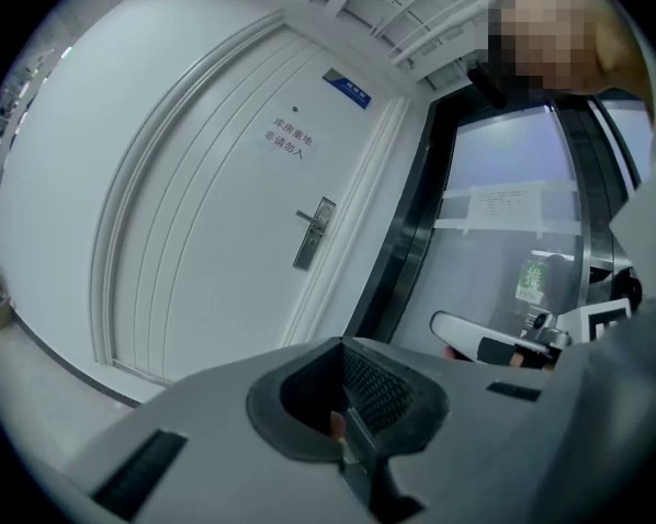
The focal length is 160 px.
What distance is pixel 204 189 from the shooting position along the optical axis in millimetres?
512

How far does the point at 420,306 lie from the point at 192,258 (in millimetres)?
979

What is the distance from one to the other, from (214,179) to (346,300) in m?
0.78

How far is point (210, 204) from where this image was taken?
1.745 feet

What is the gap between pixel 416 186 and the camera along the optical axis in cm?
78.5

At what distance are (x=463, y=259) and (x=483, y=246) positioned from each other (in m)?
0.10

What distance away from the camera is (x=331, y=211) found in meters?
0.73

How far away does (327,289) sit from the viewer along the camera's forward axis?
2.401 feet

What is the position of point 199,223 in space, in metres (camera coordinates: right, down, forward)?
(-0.482, -0.143, 0.526)

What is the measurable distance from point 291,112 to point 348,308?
968mm

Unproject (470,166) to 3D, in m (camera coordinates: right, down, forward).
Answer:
(0.764, -0.523, 0.642)

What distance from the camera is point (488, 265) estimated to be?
0.50 metres

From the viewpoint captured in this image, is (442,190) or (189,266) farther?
(442,190)

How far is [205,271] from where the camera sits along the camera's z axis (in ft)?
1.84

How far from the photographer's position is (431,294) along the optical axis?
2.183ft

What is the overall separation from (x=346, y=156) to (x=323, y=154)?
4.68 inches

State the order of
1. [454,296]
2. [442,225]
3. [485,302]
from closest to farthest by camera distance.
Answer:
[485,302] < [454,296] < [442,225]

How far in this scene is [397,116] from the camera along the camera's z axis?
2.404ft

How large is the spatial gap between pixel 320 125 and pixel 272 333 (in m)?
0.99

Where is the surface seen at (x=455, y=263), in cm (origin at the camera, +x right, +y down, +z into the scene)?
(56.2, 0.9, 61.6)

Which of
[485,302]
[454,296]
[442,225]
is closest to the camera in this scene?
[485,302]

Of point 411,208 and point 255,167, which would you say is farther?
point 411,208
